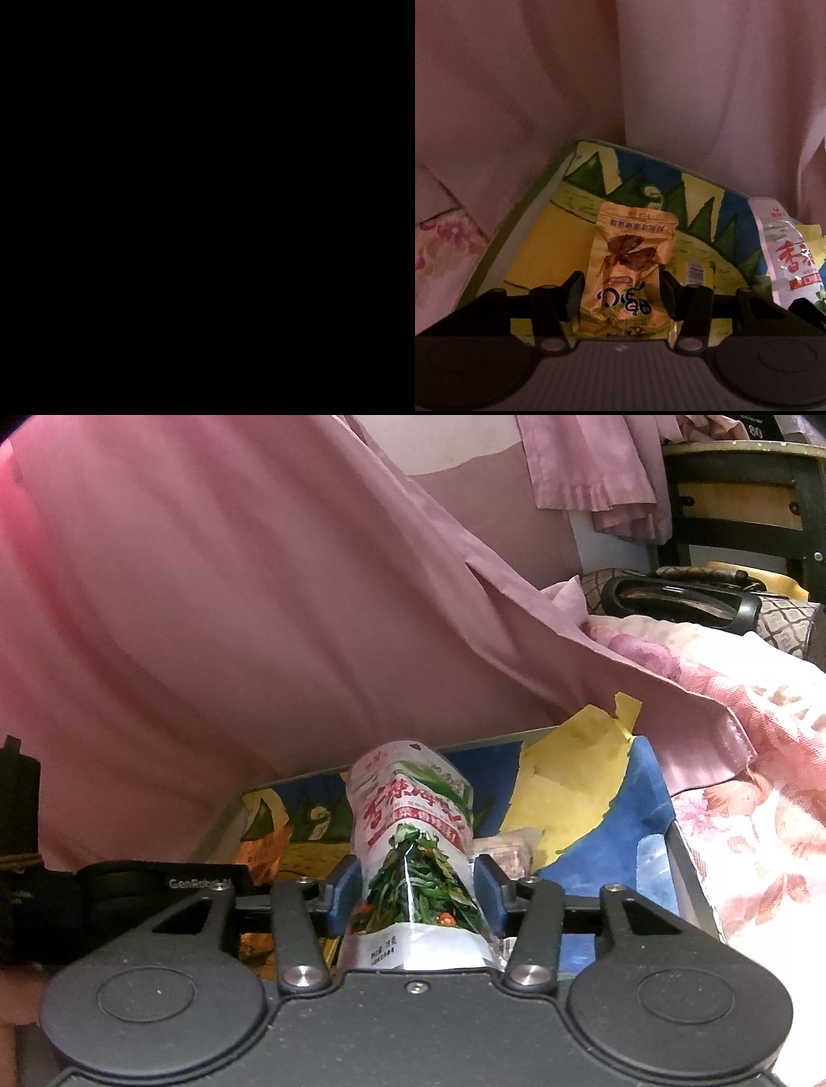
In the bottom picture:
[request] Distance of the pink curtain at (232, 596) from the lens in mm? Answer in a sentence.
[reply] The camera is 258 millimetres from the pink curtain at (232, 596).
[request] Looking at this photo, would you say point (526, 639) is nearer to the camera than point (439, 886)?
[reply] no
[request] Camera distance of point (171, 674) in mm? Answer in a sentence.
[reply] It's about 259 millimetres away.
[request] What is the Euclidean distance between point (511, 988) and the pink curtain at (232, 596) in mm? Tell me briefly.
[reply] Estimated: 313 millimetres.
[request] Is point (674, 840) nearer the camera than point (129, 719), or is it the reverse? Answer in a sentence.
[reply] It looks like point (674, 840) is nearer.
[request] What's the distance from my viewpoint to point (511, 988) in mm? Answer in a sentence.
[reply] It's roughly 55 millimetres from the lens.
[request] Are the camera and point (396, 534) less than 560 millimetres apart?
[reply] yes
